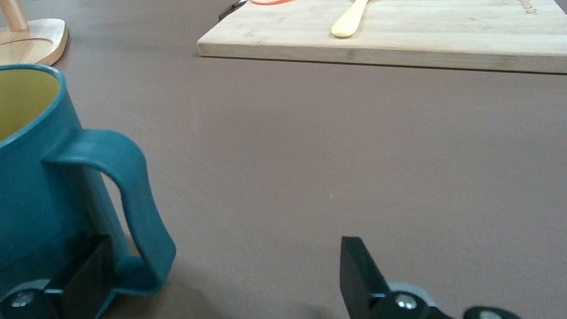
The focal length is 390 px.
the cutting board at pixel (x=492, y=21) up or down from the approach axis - up
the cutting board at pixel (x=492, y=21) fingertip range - 32.7 centimeters
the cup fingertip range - 8.3 centimeters
